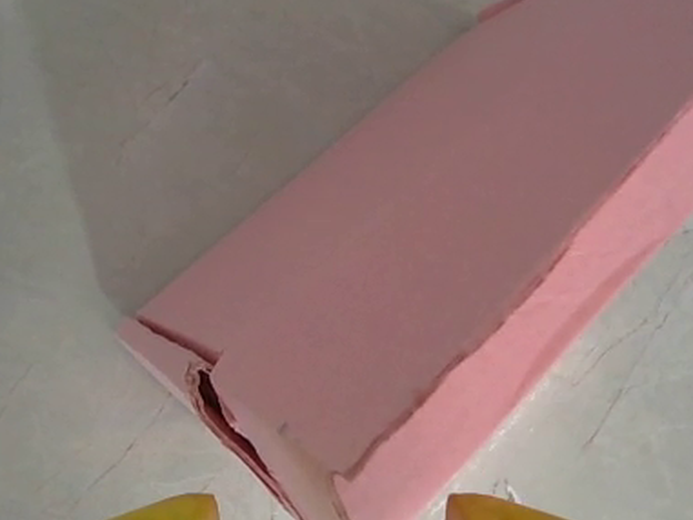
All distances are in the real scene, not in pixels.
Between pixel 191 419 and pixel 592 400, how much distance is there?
13.8 centimetres

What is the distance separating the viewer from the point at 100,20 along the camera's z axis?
0.201 metres

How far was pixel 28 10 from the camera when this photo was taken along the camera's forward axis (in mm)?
194

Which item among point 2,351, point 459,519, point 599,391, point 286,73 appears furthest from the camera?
point 599,391

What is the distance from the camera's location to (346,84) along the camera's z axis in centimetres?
22.6

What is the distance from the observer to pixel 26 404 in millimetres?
188

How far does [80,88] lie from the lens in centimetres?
19.8

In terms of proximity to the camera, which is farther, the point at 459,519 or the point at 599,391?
the point at 599,391

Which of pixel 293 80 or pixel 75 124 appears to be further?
pixel 293 80

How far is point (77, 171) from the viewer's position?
0.196 m

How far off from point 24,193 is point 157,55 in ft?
0.179

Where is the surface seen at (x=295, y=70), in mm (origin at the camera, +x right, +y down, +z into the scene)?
(-16, -59, 220)

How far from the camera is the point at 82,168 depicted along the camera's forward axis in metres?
0.197

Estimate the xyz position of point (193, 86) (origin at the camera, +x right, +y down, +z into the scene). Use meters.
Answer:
(-0.045, -0.051, 0.209)

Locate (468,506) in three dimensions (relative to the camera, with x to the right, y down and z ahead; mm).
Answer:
(14, 29, 85)

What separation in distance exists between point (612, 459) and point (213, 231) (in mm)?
160

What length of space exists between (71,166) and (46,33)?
3.8 cm

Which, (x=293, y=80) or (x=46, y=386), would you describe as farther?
(x=293, y=80)

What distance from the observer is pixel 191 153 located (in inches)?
8.18

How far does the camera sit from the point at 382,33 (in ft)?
0.759

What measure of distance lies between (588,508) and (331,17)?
0.186m

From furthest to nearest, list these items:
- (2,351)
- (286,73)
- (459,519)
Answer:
(286,73)
(2,351)
(459,519)
